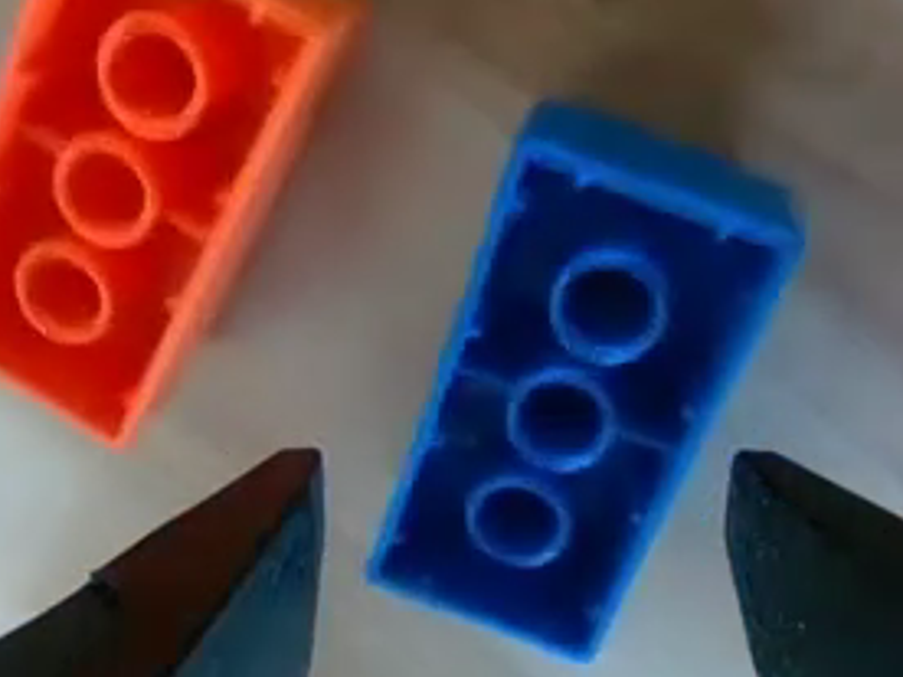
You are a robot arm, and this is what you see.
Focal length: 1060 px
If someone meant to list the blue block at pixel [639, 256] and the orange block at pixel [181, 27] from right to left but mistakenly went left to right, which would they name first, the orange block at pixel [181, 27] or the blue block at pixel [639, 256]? The orange block.
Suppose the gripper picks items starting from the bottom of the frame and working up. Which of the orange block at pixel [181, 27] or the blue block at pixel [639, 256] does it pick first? The blue block.
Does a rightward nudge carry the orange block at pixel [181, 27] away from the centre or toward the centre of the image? Toward the centre.
